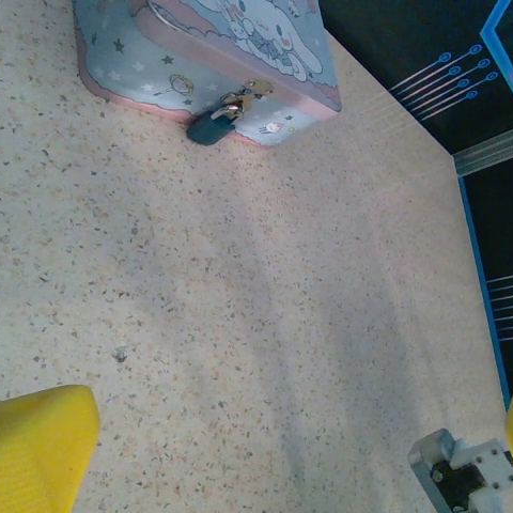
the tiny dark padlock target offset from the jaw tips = 6 cm left, 2 cm up and 23 cm forward.
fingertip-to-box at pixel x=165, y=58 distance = 21 cm.
